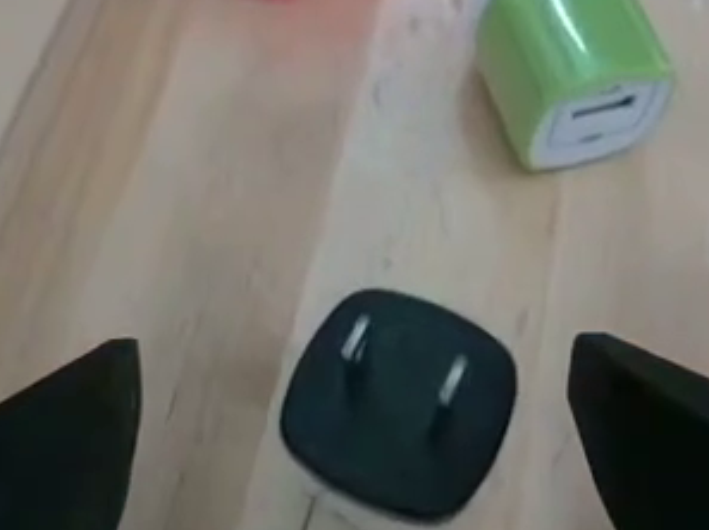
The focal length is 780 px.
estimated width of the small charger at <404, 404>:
30 mm.
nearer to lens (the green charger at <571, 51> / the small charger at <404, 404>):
The small charger.
